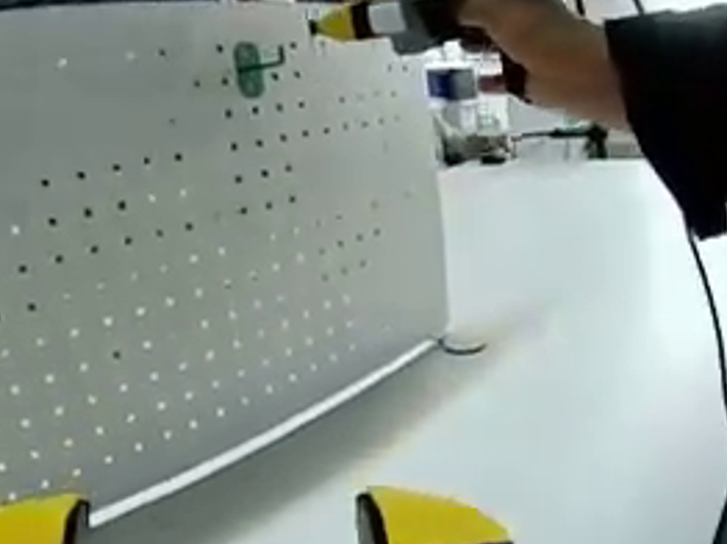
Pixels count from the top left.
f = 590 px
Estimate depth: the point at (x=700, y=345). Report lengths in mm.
about 559 millimetres
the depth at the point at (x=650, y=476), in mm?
about 385 millimetres
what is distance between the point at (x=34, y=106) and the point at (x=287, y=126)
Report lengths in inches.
about 8.4 inches
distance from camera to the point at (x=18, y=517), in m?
about 0.085 metres
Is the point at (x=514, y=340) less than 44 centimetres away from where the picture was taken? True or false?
false
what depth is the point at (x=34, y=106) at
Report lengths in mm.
about 315 millimetres
